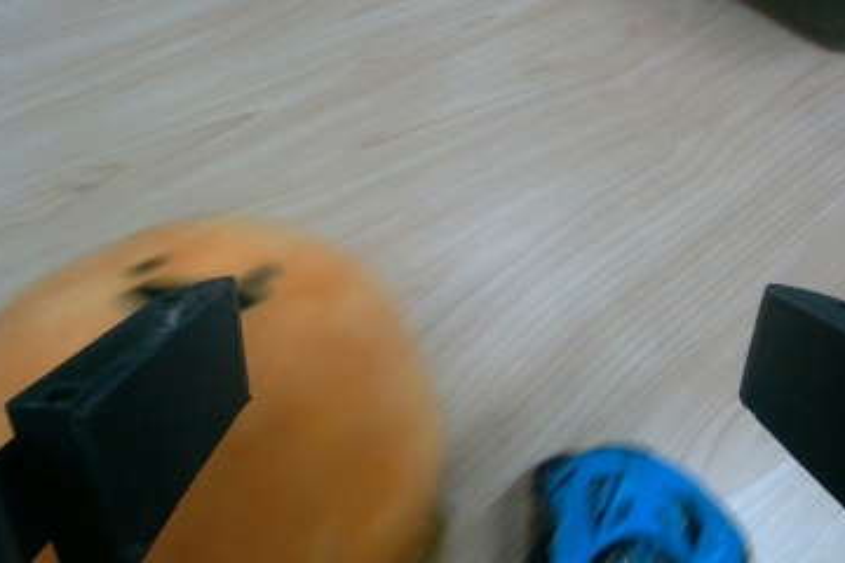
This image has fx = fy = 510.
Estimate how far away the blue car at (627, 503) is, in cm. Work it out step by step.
Actual span ≈ 6.1 cm
Endpoints: (533, 503), (719, 503)
Span in pixels = 719 − 533 = 186 px
Depth = focal length × actual span / span in pixels = 510 × 6.1 / 186 = 16.7 cm
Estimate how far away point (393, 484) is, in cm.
12.7
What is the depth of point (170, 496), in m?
0.068
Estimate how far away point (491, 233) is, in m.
0.249
